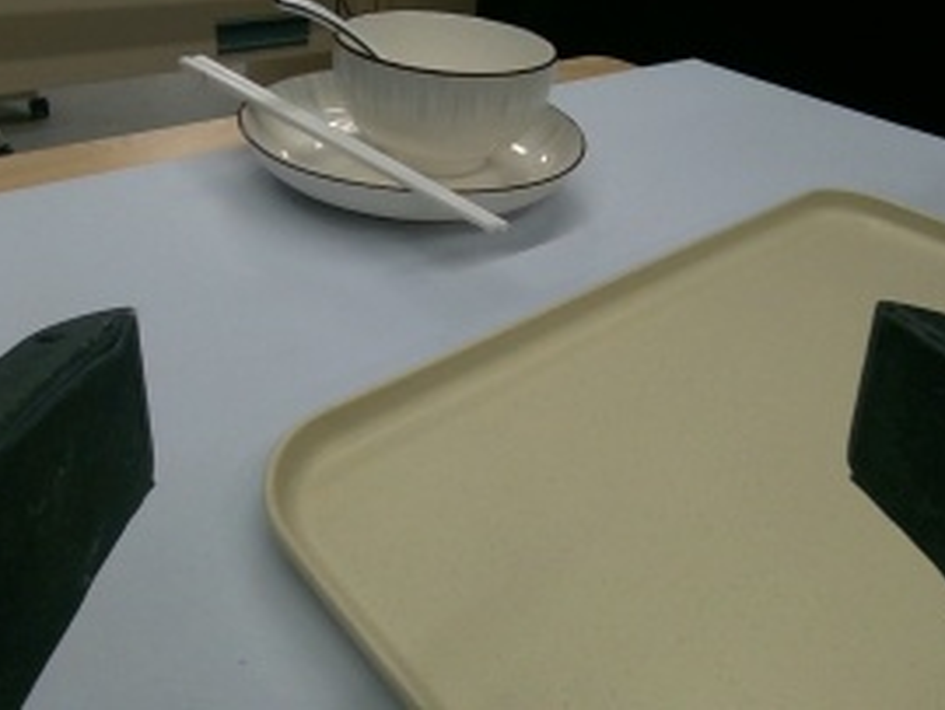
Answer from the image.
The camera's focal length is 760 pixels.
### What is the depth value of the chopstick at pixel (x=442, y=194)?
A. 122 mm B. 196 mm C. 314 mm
C.

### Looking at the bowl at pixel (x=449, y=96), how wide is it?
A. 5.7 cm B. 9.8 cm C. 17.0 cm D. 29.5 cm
B.

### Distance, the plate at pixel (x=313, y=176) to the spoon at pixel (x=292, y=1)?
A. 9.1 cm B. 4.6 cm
A.

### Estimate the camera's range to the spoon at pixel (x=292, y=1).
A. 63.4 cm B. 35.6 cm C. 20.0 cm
B.

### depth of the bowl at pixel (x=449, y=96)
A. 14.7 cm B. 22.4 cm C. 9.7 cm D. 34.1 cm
D.

